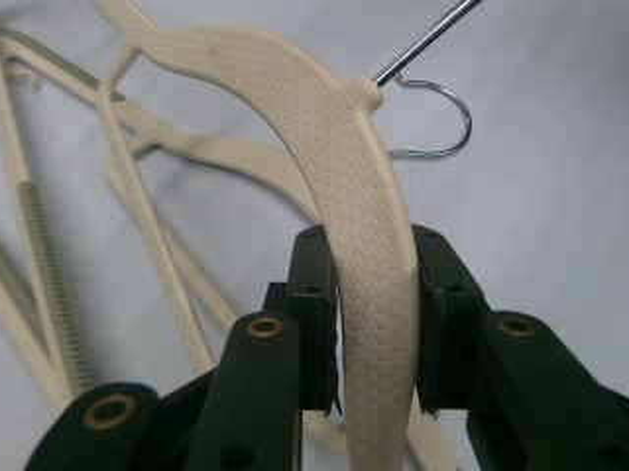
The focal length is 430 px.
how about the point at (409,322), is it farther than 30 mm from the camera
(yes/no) yes
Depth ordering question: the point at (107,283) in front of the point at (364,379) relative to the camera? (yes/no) no
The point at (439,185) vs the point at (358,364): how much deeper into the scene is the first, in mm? 100
